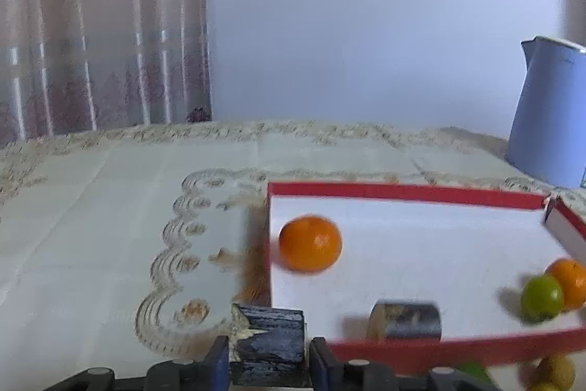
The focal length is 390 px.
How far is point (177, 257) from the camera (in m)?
0.293
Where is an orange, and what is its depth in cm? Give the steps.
Position in the image: (308, 241)
Edge pixels: (278, 244), (341, 244)
Apparent size = 341 - 278 = 63 px
Real size: about 4.4 cm
Depth = focal length * real size / apparent size = 390 * 4.4 / 63 = 27.2 cm
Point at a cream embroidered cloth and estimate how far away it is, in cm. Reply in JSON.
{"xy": [65, 255], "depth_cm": 28.9}
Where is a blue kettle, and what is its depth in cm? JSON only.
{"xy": [553, 145], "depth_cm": 45.9}
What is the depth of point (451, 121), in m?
1.048
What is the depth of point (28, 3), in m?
0.588
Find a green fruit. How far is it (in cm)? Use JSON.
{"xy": [541, 302], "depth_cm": 21.9}
